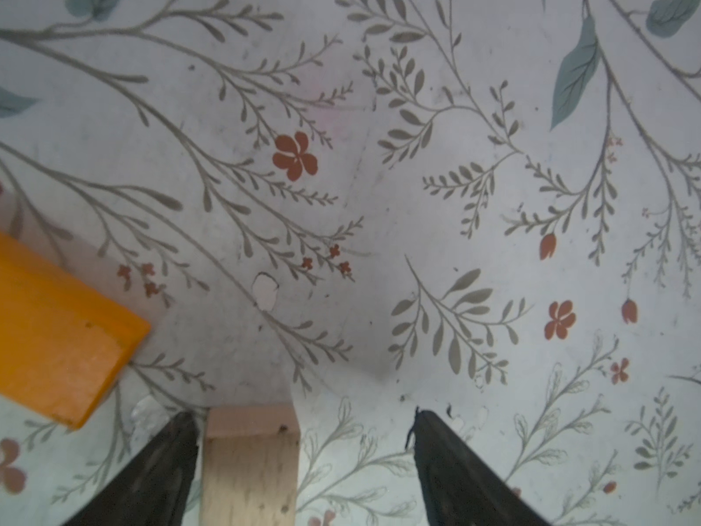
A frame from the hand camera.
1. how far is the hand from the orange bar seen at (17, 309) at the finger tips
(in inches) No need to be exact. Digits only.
3
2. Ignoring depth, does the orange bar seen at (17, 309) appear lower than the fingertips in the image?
no
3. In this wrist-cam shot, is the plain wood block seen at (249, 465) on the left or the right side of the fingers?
left
